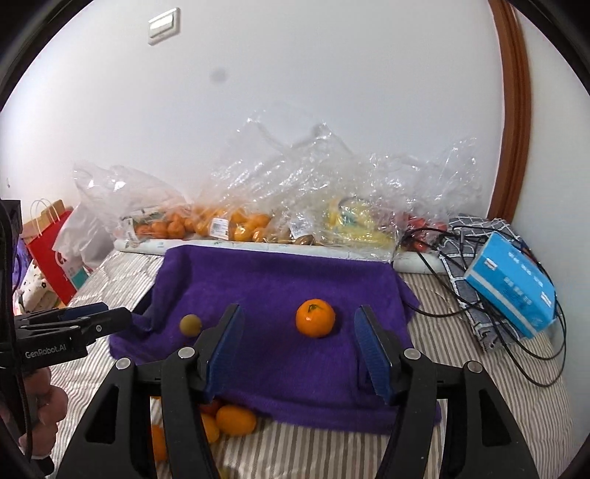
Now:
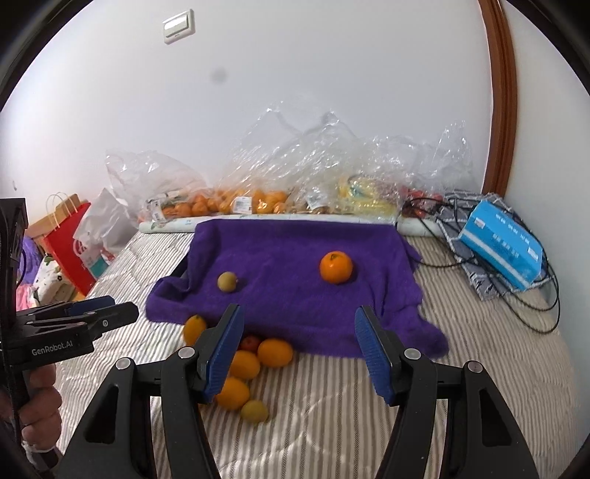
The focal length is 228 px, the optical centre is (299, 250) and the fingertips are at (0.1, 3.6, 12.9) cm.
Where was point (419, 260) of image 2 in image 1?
[417, 307]
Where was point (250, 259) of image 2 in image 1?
[220, 296]
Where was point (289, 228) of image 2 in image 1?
[266, 261]
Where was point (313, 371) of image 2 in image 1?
[279, 441]
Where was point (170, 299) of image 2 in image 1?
[130, 340]
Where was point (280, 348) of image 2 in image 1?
[242, 415]
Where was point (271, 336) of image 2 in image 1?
[232, 402]
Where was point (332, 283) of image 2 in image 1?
[310, 336]
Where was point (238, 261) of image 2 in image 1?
[207, 297]
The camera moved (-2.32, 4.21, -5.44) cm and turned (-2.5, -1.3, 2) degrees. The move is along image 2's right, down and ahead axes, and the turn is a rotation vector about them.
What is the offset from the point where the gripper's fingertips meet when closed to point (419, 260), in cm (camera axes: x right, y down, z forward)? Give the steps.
Same point in image 1: (417, 307)
Lens distortion: too large to triangulate
Depth ≈ 31.5 cm
Right of the camera ≈ 18.5 cm
Down from the camera ≈ 1.5 cm
From the fingertips = (right, down, depth) − fingertips = (18.5, 1.5, 31.5) − (0.1, 3.6, 12.9) = (18.4, -2.1, 18.6) cm
If I closed now, would that point be between the fingertips? no
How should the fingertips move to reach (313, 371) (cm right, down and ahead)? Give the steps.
Same point in image 1: (279, 441)
Lens distortion: too large to triangulate
Depth ≈ 21.6 cm
Right of the camera ≈ 1.5 cm
Down from the camera ≈ 12.7 cm
From the fingertips = (right, down, depth) − fingertips = (1.5, 12.7, 21.6) − (0.1, 3.6, 12.9) = (1.4, 9.1, 8.7) cm
If I closed now, would that point be between the fingertips? no
